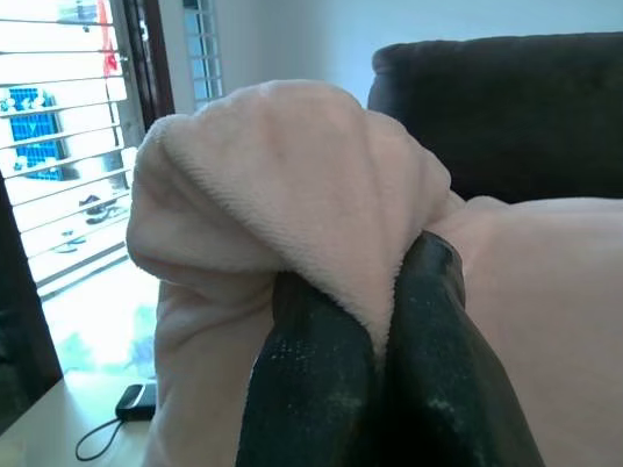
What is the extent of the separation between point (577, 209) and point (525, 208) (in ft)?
0.040

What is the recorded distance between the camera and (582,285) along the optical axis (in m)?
0.095

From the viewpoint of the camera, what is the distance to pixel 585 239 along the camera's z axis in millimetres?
104

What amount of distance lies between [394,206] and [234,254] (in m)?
0.029

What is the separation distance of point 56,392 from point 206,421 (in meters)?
0.999

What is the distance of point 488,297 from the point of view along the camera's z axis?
0.323 feet

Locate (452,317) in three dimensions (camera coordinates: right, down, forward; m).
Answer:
(0.019, 0.011, 0.061)

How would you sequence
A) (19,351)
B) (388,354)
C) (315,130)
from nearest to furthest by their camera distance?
(388,354) → (315,130) → (19,351)

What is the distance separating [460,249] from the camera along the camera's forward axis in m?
0.107

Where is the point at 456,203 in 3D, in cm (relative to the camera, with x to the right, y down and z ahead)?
(3.9, -0.8, 12.4)

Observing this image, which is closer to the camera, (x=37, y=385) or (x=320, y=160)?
(x=320, y=160)

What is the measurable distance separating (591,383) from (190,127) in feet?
0.282

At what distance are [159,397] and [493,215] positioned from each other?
9.6 cm

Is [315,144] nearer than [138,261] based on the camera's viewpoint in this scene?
Yes

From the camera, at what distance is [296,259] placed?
0.067m

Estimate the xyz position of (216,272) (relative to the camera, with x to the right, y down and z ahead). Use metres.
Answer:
(-0.018, 0.008, 0.092)

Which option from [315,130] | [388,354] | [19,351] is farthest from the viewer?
[19,351]

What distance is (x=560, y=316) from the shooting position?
0.301ft

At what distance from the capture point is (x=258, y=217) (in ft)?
0.231

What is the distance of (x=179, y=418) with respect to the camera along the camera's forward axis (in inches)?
4.41

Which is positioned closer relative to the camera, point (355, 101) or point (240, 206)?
point (240, 206)

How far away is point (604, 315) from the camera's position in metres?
0.089

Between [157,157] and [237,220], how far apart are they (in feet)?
0.082
